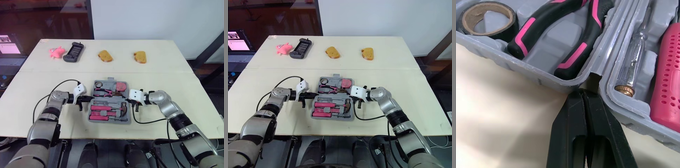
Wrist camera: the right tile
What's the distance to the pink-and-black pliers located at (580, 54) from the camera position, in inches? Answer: 3.5in
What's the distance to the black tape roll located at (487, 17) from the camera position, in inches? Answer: 4.2in
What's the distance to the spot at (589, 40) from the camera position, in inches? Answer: 3.8in
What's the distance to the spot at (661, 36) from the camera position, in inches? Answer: 4.7in
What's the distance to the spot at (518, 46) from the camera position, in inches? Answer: 3.5in
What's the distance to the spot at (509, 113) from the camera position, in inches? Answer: 3.7in
